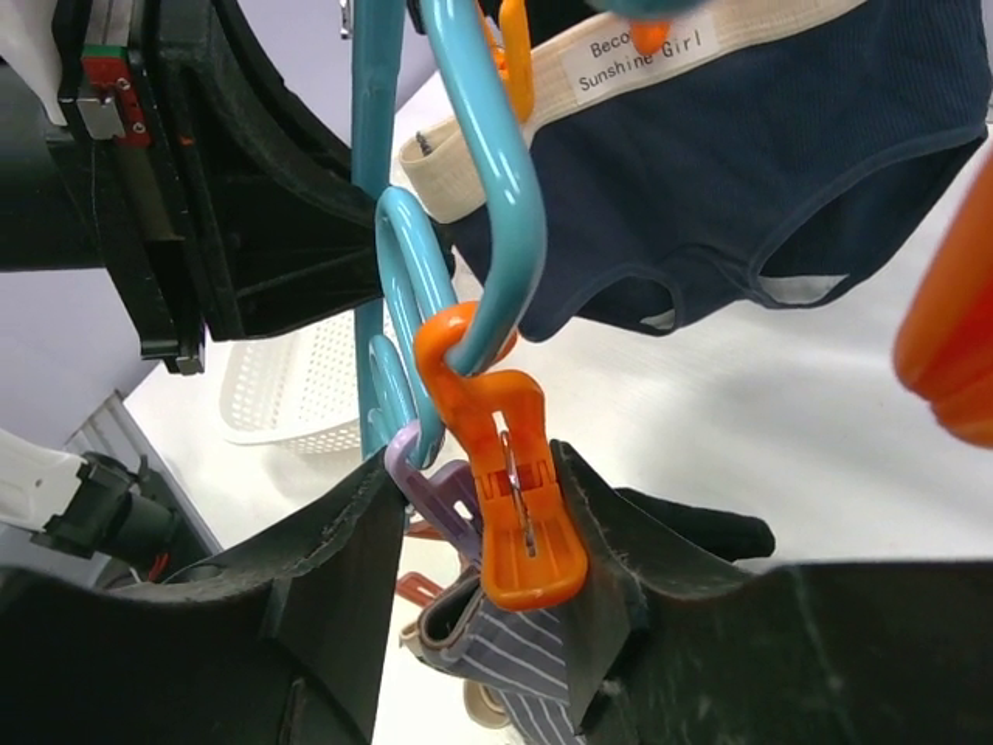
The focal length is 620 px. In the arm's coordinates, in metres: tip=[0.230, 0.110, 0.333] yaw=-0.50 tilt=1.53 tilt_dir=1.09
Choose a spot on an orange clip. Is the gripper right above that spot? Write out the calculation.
Orange clip: pixel (532, 550)
Where the gripper would land: (680, 688)
Error right in the picture ≈ 0.021 m (as if seen from straight overhead; perspective puts the point's pixel left of the landing spot)
Error up in the picture ≈ -0.036 m (as if seen from straight overhead; perspective puts the point's pixel above the landing spot)
Picture right, in the arm's axes = (cos(yaw), sin(yaw)) = (cos(-0.50), sin(-0.50)) = (0.878, -0.479)
Picture up, in the arm's axes = (-sin(yaw), cos(yaw)) = (0.479, 0.878)
Move = error right × picture right + error up × picture up = 0.021 × (0.878, -0.479) + (-0.036) × (0.479, 0.878) = (0.001, -0.042) m
New position = tip + move = (0.230, 0.110) + (0.001, -0.042) = (0.231, 0.068) m
Distance to move = √(0.001² + (-0.042)²) = 0.042 m
Lined up (within 0.02 m)? 0.042 ≥ 0.02, so no
